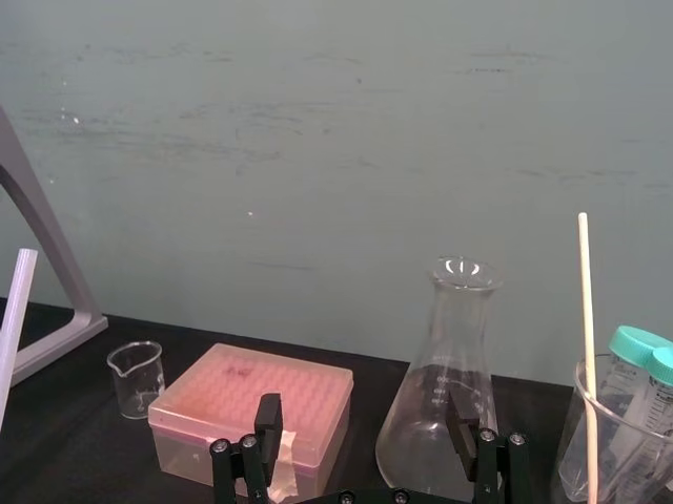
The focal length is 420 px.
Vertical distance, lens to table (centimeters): 23.7
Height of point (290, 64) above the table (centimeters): 28.6
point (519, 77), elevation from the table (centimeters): 27.2
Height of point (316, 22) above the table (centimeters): 33.8
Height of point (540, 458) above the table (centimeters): 0.0
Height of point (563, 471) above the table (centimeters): 2.6
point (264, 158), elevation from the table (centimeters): 15.1
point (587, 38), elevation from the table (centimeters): 31.5
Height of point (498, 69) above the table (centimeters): 28.1
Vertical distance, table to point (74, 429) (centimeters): 0.0
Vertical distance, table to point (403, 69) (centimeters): 28.0
